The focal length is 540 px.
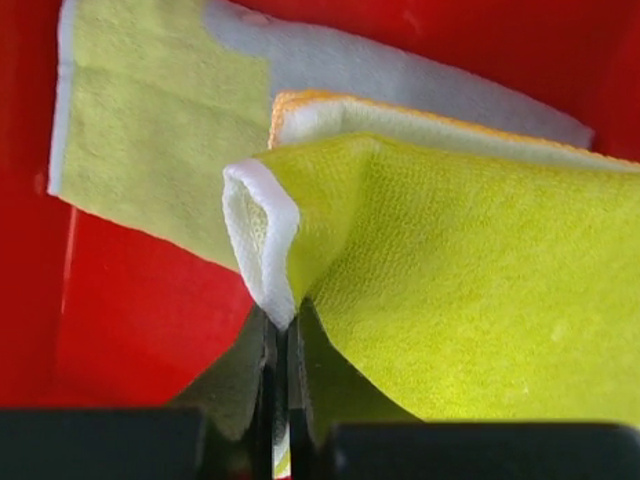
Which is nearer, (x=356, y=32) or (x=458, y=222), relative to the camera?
(x=458, y=222)

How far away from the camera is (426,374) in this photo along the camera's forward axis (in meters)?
0.170

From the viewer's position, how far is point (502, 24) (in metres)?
0.239

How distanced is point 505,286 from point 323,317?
55mm

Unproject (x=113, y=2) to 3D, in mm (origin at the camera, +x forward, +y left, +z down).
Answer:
(265, 103, -119)

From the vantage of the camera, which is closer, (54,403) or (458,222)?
(458,222)

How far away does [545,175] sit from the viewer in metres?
0.152

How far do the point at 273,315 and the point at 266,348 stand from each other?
2.1 centimetres

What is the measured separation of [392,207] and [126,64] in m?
0.195

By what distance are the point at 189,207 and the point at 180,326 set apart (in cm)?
9.2

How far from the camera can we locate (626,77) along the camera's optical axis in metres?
0.225

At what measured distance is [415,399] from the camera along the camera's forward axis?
6.79 inches

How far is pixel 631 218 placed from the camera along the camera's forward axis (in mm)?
156

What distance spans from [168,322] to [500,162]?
254 mm

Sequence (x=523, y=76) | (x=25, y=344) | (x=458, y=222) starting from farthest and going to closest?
1. (x=25, y=344)
2. (x=523, y=76)
3. (x=458, y=222)

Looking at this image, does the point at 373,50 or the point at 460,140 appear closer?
the point at 460,140

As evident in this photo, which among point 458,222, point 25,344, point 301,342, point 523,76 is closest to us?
point 301,342

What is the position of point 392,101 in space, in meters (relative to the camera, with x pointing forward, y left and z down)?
(0.247, -0.033, -0.063)

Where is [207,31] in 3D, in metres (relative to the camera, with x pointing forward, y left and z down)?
(0.260, 0.055, -0.101)

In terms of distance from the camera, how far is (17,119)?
273 millimetres

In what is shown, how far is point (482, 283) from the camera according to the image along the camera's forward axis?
161 millimetres

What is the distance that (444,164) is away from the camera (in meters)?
0.147

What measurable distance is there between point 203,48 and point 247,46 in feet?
0.076
